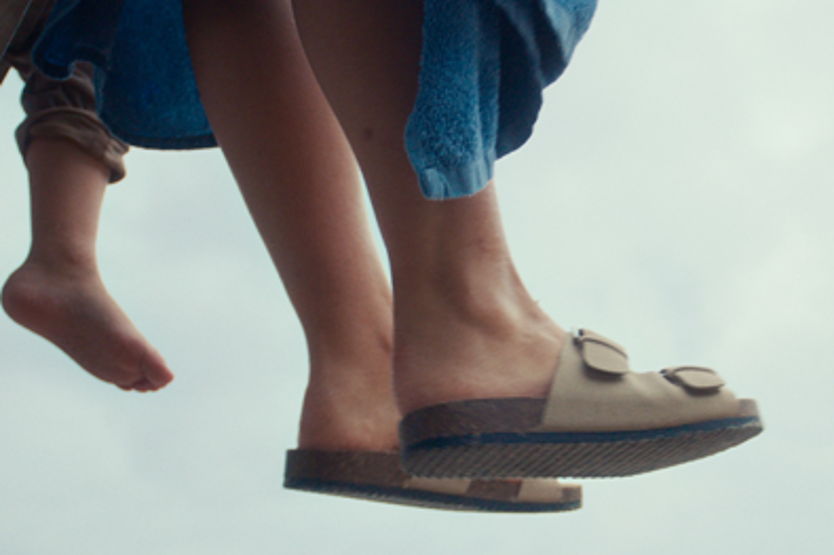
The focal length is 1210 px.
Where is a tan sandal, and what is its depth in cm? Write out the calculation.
Pixel: (581, 423)
Endpoints: (404, 439), (754, 402)
Apparent size = √((754 - 404)² + (439 - 402)²) = 352 px
Real size ≈ 23.5 cm
Distance = focal length × real size / apparent size = 1210 × 23.5 / 352 = 80.8 cm
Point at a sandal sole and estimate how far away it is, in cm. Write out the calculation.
Pixel: (552, 454)
Endpoints: (404, 442), (759, 433)
Apparent size = √((759 - 404)² + (442 - 433)²) = 355 px
Real size ≈ 23.4 cm
Distance = focal length × real size / apparent size = 1210 × 23.4 / 355 = 79.8 cm
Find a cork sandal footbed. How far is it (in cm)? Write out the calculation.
Pixel: (419, 490)
Endpoints: (286, 469), (581, 505)
Apparent size = √((581 - 286)² + (505 - 469)²) = 297 px
Real size ≈ 22.6 cm
Distance = focal length × real size / apparent size = 1210 × 22.6 / 297 = 92.1 cm
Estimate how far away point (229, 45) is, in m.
0.916
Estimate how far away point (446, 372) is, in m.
0.801
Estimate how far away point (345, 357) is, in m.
0.954
